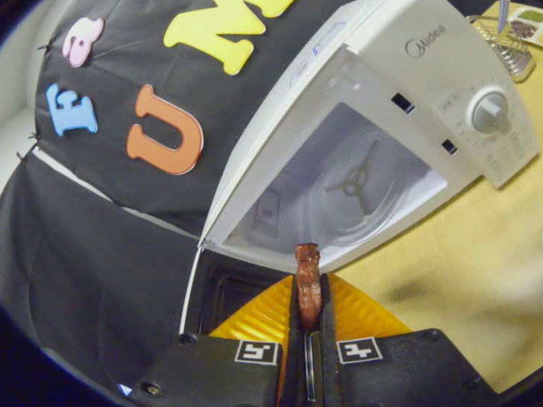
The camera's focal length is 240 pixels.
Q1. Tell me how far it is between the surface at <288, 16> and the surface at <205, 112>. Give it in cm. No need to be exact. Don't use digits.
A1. Thirty-eight centimetres

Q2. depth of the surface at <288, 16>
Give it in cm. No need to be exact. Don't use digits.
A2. Forty centimetres

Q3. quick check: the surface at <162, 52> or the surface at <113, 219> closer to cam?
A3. The surface at <162, 52>

